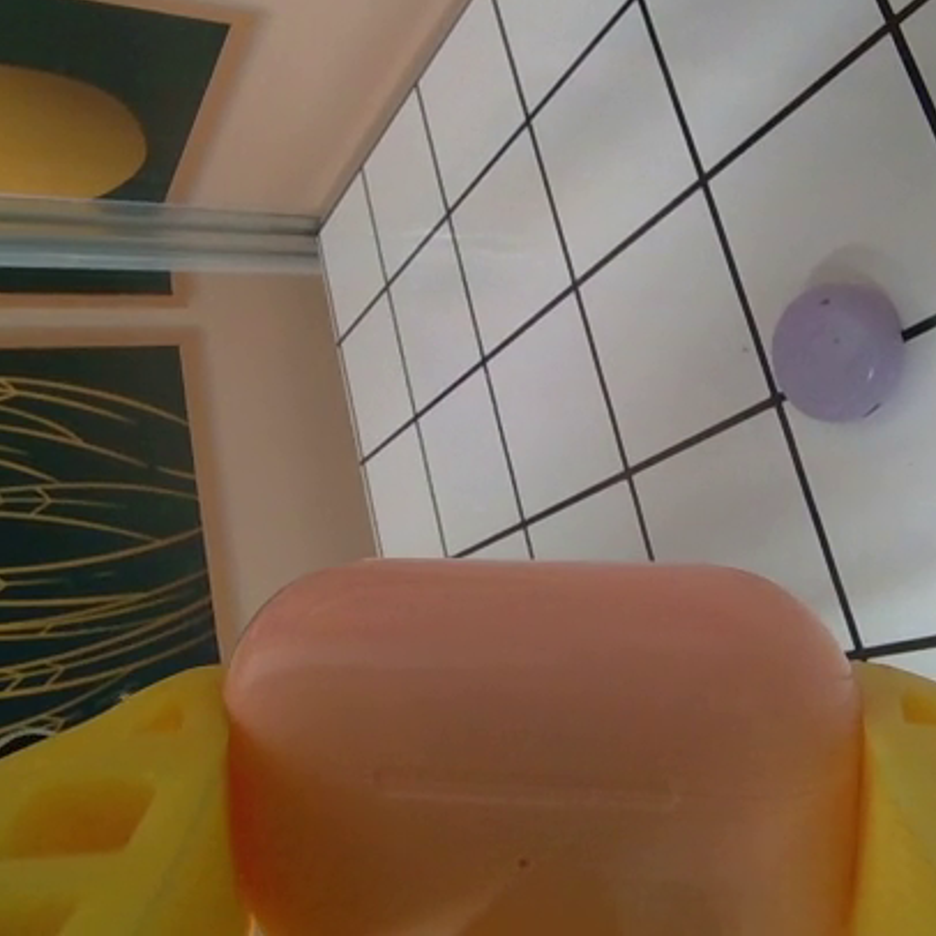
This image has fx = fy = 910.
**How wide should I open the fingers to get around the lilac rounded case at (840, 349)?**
4.7 centimetres

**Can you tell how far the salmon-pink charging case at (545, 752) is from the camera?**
7.5 centimetres

